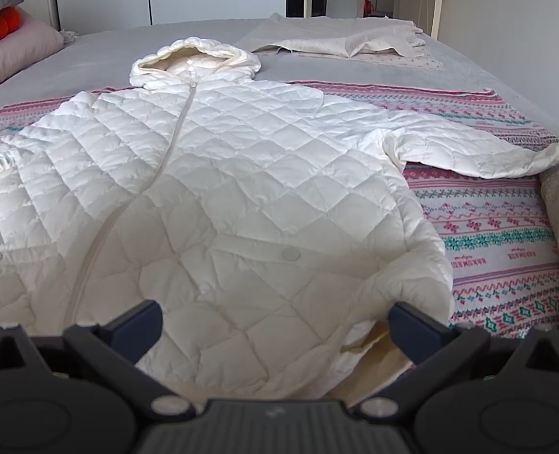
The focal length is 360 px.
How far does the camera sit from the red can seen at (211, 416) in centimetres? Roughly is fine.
I'd need a view that shows the red can, and this one doesn't.

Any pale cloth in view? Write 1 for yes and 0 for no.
1

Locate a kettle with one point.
I can't spot any kettle.

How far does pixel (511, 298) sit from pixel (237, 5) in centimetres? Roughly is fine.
224 centimetres

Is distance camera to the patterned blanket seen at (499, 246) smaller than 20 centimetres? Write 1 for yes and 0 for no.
0

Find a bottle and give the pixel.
I don't see the bottle anywhere in the frame.

